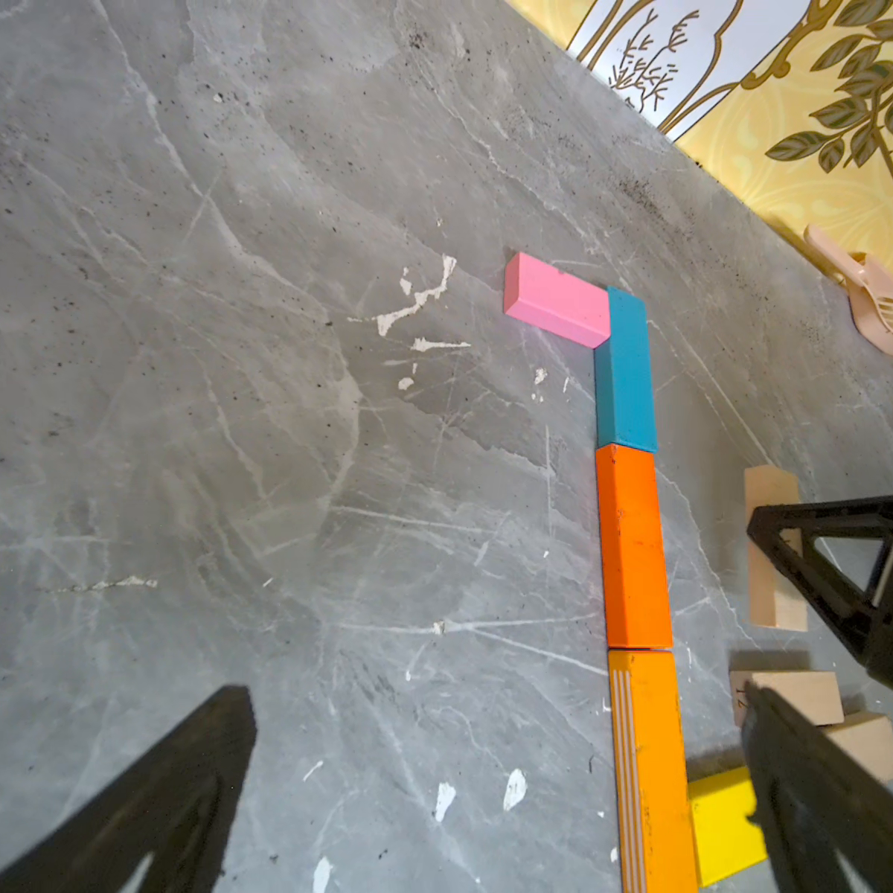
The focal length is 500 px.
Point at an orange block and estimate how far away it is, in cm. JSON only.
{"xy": [634, 559], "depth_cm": 23.6}
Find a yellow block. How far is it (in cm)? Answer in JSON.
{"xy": [723, 795], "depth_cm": 22.2}
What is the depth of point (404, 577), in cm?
19.2
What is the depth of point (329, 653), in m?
0.171
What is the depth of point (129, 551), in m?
0.152
